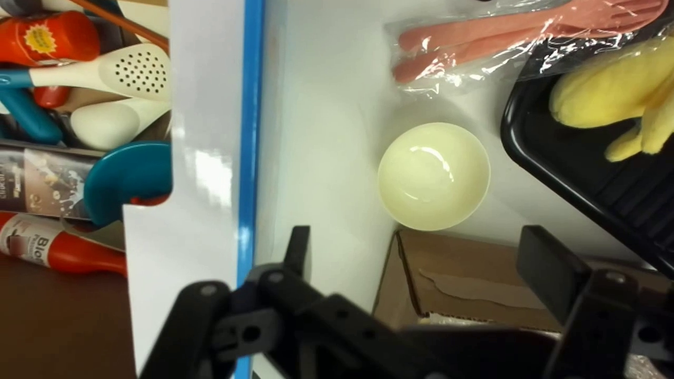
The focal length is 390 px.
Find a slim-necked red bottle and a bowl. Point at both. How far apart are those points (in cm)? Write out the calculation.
Slim-necked red bottle: at (50, 248), depth ≈ 26.4 cm
Bowl: at (434, 175), depth ≈ 31.1 cm
Difference in the image plane ≈ 27.8 cm
Depth difference = 31.1 - 26.4 = 4.7 cm
Total distance = √(difference in the image plane² + depth difference²) = √(27.8² + 4.7²) = 28.2 cm
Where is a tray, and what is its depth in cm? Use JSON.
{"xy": [621, 192], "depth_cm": 32.0}
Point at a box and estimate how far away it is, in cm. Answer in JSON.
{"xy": [450, 277], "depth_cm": 26.8}
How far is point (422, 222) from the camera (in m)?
0.308
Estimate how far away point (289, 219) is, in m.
0.332
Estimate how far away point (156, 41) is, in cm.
25.9
